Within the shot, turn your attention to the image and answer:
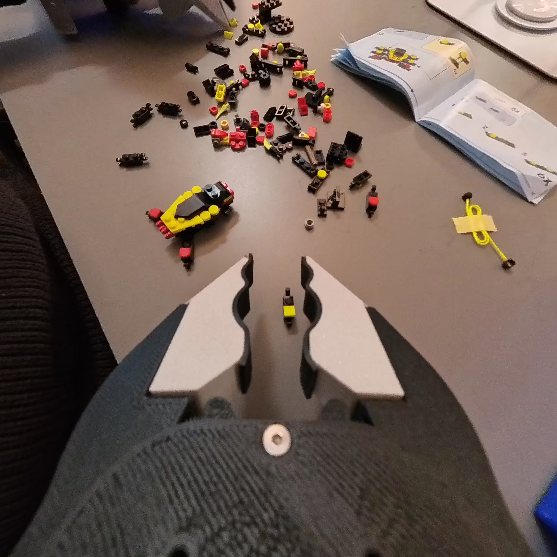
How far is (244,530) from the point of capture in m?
0.039

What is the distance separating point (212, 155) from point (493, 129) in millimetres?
278

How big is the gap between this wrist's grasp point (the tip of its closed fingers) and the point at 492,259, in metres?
0.180

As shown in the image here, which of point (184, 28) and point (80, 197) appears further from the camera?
point (184, 28)

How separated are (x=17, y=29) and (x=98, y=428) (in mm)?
502

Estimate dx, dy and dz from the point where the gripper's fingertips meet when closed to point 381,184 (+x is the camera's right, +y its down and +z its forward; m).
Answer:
(0.095, -0.072, 0.064)

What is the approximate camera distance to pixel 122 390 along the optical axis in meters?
0.063

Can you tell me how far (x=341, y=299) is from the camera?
3.80 inches

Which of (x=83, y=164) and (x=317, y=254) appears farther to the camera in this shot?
(x=83, y=164)

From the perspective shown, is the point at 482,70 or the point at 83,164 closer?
the point at 83,164

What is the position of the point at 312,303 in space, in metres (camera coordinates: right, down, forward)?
(0.015, 0.011, 0.102)

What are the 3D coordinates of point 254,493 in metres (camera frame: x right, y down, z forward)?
(-0.004, 0.039, 0.043)

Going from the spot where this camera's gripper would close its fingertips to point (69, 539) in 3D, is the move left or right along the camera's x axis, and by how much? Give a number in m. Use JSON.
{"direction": "left", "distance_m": 0.034}

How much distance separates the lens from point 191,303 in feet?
0.307

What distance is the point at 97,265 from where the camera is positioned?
188 mm

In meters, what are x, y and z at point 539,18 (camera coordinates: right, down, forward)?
(0.316, -0.315, 0.283)

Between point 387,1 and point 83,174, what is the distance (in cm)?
44.2

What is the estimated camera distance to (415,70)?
23.8 cm

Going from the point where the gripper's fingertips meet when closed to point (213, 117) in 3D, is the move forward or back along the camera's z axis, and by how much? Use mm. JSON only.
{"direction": "forward", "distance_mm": 91}

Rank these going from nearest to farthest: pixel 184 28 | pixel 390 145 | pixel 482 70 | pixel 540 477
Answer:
1. pixel 540 477
2. pixel 390 145
3. pixel 482 70
4. pixel 184 28

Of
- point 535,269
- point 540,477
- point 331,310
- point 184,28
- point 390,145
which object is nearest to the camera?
point 331,310

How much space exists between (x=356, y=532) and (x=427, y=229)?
0.709 feet

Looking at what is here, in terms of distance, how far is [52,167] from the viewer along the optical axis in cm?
22.0

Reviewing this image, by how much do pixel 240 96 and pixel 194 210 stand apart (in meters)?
0.166

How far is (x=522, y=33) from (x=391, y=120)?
0.230 metres

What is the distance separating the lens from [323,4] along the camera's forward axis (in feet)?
1.026

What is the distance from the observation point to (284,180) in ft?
0.715
